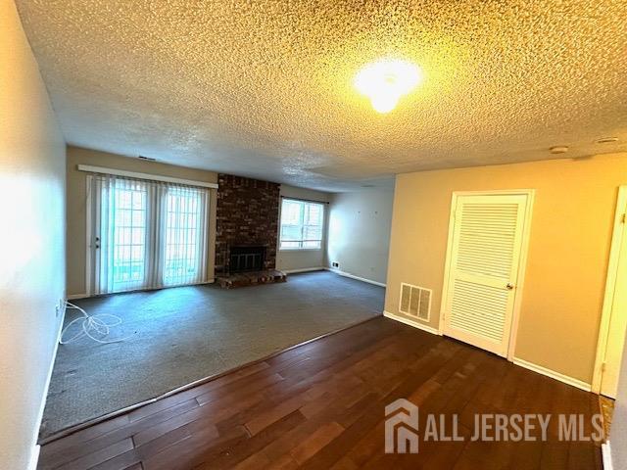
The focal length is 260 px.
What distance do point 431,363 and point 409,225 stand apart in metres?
1.95

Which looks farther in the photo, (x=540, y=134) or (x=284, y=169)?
(x=284, y=169)

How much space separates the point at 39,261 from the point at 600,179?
4747 mm

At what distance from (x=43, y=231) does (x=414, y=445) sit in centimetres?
302

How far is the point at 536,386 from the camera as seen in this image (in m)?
2.56

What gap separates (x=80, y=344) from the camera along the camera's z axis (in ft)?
8.97

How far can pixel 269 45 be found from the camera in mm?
1262

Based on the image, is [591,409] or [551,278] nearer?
[591,409]

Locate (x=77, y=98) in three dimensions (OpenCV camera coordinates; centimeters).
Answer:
(-186, -108, 203)

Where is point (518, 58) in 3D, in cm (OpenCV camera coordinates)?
(99, -85, 124)

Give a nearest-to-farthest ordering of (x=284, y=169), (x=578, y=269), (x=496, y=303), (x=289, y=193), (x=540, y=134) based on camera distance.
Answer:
1. (x=540, y=134)
2. (x=578, y=269)
3. (x=496, y=303)
4. (x=284, y=169)
5. (x=289, y=193)

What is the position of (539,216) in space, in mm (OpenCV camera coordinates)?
(2498, -201, 2854)

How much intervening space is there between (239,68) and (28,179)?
1310 mm

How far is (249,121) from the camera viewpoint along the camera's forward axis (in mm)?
2291

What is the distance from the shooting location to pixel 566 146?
7.69ft

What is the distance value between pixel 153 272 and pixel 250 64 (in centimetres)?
441

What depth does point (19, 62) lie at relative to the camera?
1.19 metres

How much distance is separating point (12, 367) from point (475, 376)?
3.47 m

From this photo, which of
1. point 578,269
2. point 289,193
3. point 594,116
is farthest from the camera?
point 289,193

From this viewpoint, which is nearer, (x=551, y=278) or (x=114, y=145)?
(x=551, y=278)

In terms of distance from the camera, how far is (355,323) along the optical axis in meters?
3.82

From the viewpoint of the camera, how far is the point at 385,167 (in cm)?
378

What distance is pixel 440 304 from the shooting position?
362 centimetres
